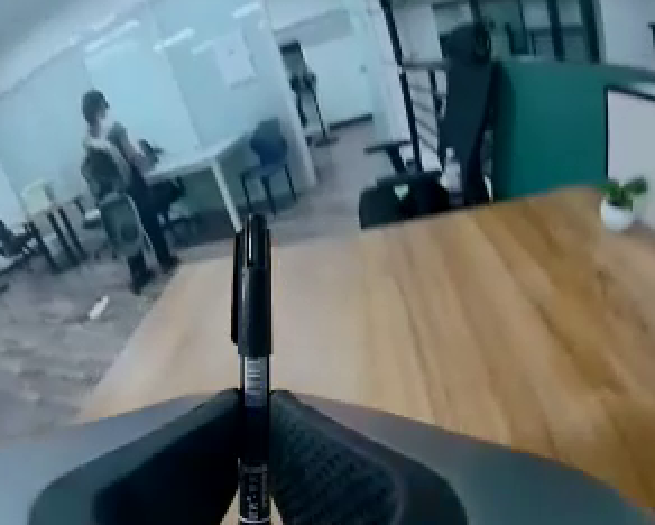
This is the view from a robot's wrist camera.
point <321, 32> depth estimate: 5.220 m
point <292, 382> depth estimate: 0.459 m
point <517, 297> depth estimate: 0.492 m
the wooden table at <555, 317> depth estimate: 0.442 m
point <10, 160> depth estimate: 3.402 m
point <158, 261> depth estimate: 2.696 m
